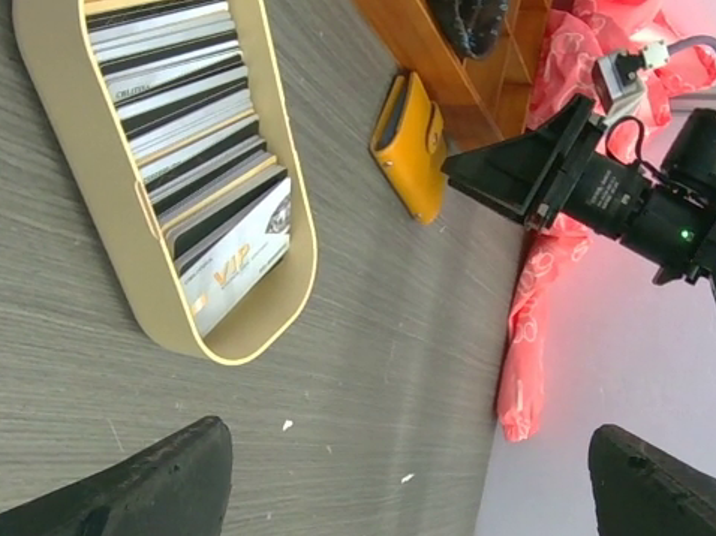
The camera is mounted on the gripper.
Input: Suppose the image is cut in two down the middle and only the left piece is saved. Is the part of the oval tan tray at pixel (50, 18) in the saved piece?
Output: Yes
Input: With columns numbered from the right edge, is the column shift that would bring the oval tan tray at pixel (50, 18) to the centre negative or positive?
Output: Negative
